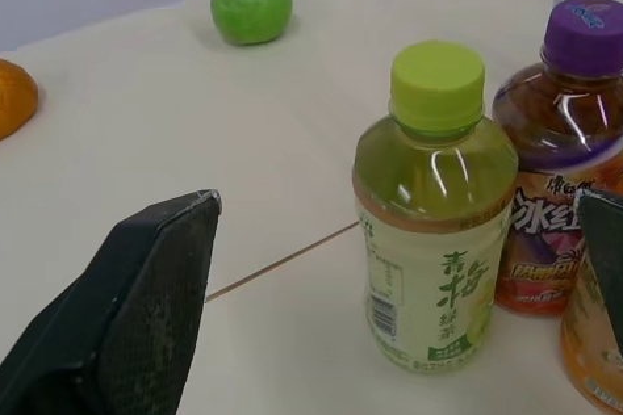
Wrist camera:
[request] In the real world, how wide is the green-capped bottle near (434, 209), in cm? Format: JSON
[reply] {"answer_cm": 5.6}
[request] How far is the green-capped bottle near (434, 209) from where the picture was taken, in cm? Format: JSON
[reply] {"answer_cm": 17.1}
